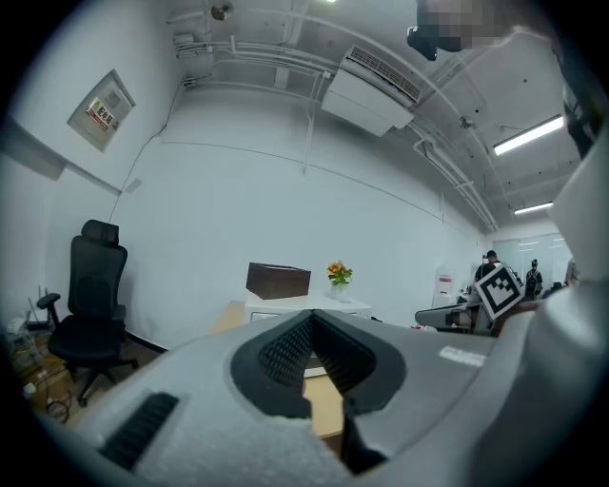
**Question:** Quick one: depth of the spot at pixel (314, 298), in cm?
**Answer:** 51.8 centimetres

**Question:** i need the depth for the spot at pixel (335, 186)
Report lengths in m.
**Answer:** 1.449 metres

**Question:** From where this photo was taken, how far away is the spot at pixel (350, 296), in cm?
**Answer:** 135.6 centimetres

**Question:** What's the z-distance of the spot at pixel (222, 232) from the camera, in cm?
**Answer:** 110.9 centimetres

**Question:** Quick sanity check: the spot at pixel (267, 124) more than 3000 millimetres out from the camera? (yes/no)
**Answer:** No

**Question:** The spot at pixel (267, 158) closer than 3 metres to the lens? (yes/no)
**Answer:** Yes

